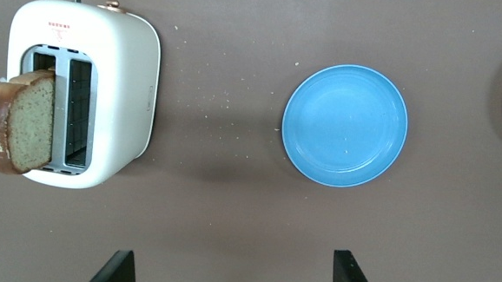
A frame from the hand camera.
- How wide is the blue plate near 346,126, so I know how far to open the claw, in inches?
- 7.9 in
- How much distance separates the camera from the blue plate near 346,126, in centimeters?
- 54.8 cm
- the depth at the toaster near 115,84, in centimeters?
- 38.7 cm
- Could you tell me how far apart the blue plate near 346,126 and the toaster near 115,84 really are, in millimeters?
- 351 mm
